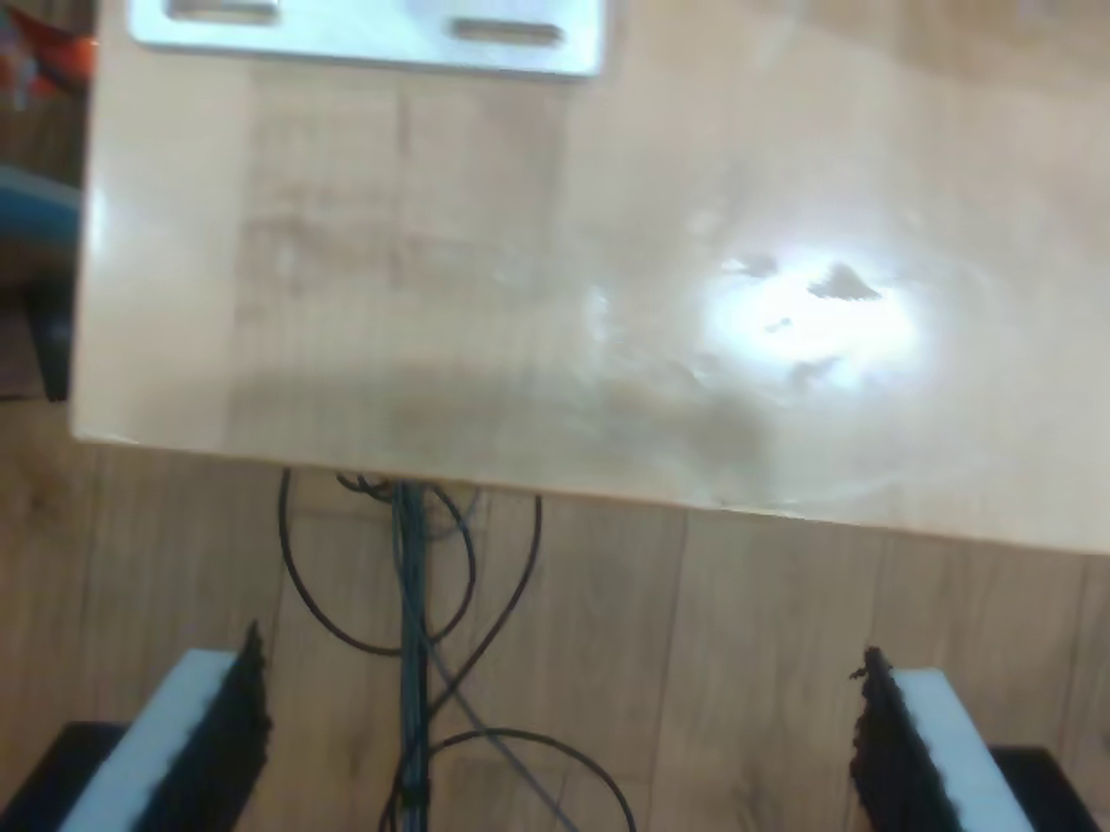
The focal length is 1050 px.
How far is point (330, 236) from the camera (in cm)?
30.2
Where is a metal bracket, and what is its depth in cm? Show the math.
Location: (366, 37)
Opposite edges: (132, 39), (604, 39)
Apparent span = 604 - 132 = 472 px
Actual span ≈ 13.0 cm
Distance from the camera = focal length * actual span / apparent span = 1050 * 13.0 / 472 = 28.9 cm
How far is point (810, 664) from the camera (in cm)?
108.7
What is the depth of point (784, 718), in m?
1.092
